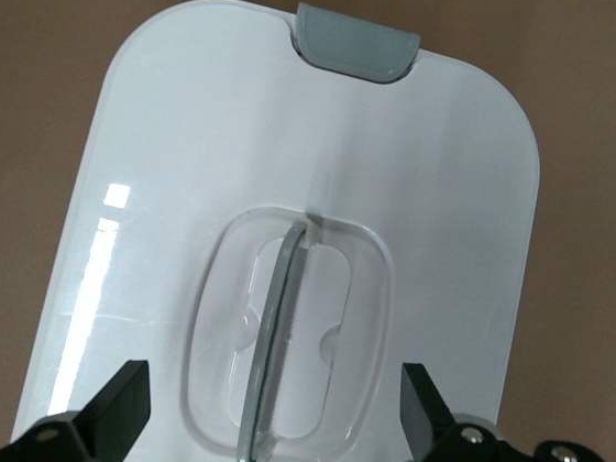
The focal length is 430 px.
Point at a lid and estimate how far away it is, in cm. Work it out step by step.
Position in the image: (289, 226)
Edge pixels: (68, 213), (518, 300)
Apparent size = sqrt((518 - 68)^2 + (300 - 213)^2) = 458 px
Real size: about 23.3 cm
Distance from the camera = focal length * real size / apparent size = 430 * 23.3 / 458 = 21.9 cm
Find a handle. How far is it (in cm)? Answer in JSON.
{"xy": [254, 442], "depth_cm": 21.4}
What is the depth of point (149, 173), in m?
0.21
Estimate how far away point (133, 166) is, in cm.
21.1
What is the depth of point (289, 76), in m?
0.23
